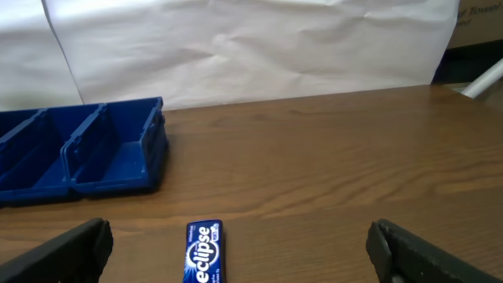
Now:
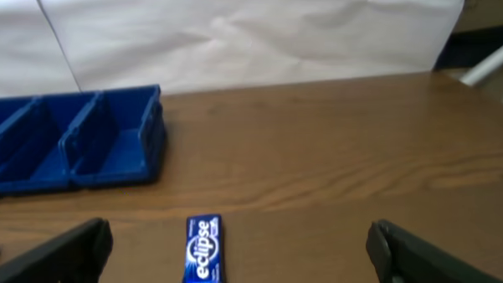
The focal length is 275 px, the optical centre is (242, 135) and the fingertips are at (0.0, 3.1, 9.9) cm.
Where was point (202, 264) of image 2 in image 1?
[202, 269]
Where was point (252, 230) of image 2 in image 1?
[254, 236]
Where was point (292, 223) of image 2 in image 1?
[295, 229]
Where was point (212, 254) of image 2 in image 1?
[212, 259]
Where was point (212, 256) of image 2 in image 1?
[213, 261]
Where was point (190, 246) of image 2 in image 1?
[190, 251]
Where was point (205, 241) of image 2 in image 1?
[205, 246]
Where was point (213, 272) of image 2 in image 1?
[213, 277]
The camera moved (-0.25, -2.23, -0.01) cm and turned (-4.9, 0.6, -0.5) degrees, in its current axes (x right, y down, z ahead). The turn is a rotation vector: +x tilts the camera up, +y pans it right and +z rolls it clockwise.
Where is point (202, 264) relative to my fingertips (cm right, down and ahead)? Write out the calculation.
In image 1: (202, 269)
Lens distortion: small
Without the rotation = (202, 269) rotated by (4.9, -0.6, 0.5) degrees = (200, 241)
Shift in y = 241 − 264 = -23 px
Pixels from centre = 241 − 135 = 106 px
Depth = (focal length × move down − pixels from centre × move ahead) / shift = (275 × (-2.23) − 106 × (-0.01)) / (-23) = (-613.25 − (-1.06)) / (-23) = -612.19 / (-23) = 26.6 cm
Right of the camera ≈ -4.0 cm
Down from the camera ≈ 12.7 cm
From the fingertips = (right, down, depth) − fingertips = (-4.0, 12.7, 26.6) − (0.0, 3.1, 9.9) = (-4.0, 9.6, 16.7) cm
Is that point where the fingertips would close? no
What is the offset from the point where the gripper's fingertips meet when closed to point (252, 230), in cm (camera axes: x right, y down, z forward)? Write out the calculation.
In image 1: (254, 236)
Lens distortion: small
Without the rotation = (254, 236) rotated by (4.9, -0.6, 0.5) degrees = (250, 210)
Shift in y = 210 − 230 = -20 px
Pixels from centre = 210 − 135 = 75 px
Depth = (focal length × move down − pixels from centre × move ahead) / shift = (275 × (-2.23) − 75 × (-0.01)) / (-20) = (-613.25 − (-0.75)) / (-20) = -612.5 / (-20) = 30.6 cm
Right of the camera = (x − centre x) × depth / focal length = (252 − 242) × 30.6 / 275 = 1.1 cm
Down from the camera = (y − centre y) × depth / focal length = (230 − 135) × 30.6 / 275 = 10.6 cm
From the fingertips = (right, down, depth) − fingertips = (1.1, 10.6, 30.6) − (0.0, 3.1, 9.9) = (1.1, 7.5, 20.7) cm
Is that point where the fingertips would close? no
